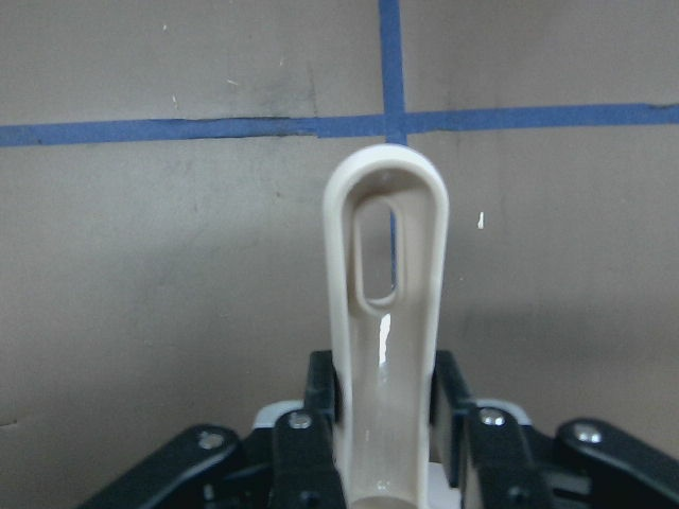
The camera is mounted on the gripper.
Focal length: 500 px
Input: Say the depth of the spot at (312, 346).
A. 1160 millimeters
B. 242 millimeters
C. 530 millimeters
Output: B
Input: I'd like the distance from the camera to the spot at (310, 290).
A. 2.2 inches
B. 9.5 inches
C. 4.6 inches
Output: B
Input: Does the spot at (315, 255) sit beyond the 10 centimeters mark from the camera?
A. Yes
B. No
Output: A
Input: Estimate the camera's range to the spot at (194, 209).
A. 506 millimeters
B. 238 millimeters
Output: B
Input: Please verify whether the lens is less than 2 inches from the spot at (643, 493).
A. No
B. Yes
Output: A
